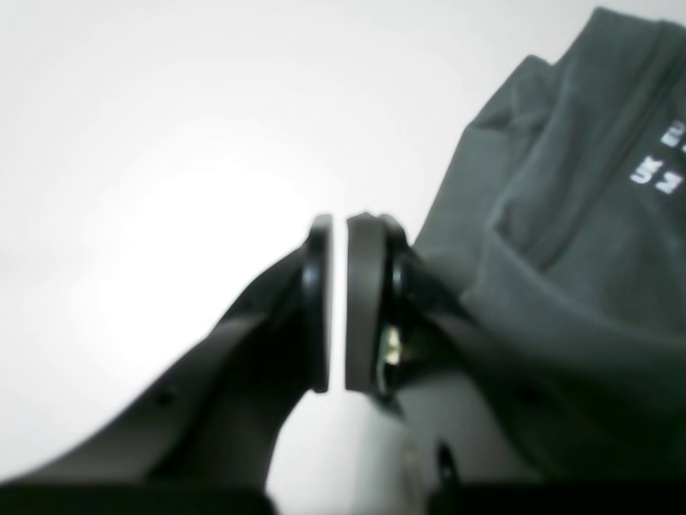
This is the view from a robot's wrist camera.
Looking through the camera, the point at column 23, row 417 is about 5.9 in away.
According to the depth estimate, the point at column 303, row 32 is 7.1 in from the camera.
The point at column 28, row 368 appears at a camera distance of 6.0 in.
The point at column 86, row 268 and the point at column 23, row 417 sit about 2.2 in from each other.
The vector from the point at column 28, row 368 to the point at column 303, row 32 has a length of 6.6 in.
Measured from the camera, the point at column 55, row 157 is 6.7 in away.
